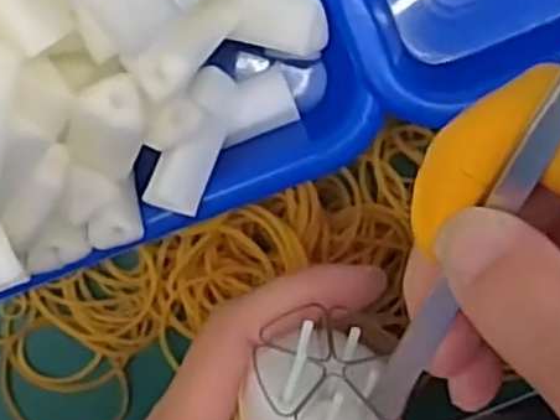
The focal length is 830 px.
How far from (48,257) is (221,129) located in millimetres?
67

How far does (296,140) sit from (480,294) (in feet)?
0.45

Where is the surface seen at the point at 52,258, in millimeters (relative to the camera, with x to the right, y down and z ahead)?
(-71, 15, 261)

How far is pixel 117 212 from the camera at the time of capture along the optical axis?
256 mm

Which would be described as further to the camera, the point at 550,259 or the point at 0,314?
the point at 0,314

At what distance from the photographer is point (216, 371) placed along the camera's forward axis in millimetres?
214

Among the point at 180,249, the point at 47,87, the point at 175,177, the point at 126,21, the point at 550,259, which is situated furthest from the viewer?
the point at 180,249

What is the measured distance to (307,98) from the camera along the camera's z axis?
28.9cm

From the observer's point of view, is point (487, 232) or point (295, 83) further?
point (295, 83)

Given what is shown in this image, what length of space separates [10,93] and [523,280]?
0.422 ft

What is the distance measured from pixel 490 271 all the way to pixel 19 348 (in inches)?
8.07

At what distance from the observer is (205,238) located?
0.29m

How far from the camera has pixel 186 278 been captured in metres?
0.29

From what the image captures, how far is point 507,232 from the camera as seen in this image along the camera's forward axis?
0.16 metres

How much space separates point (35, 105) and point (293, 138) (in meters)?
0.09

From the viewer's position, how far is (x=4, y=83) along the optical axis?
0.667 ft

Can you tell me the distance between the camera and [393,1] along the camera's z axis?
27.8 centimetres

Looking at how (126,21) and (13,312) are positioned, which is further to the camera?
(13,312)

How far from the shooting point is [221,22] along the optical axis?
256mm

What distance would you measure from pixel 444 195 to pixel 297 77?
0.13 metres

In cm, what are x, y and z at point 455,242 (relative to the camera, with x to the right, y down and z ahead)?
(3.4, 0.6, 16.1)

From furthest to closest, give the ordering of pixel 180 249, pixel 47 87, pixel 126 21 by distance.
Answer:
pixel 180 249
pixel 47 87
pixel 126 21

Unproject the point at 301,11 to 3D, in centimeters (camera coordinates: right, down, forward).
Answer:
(0.7, -6.0, 25.1)
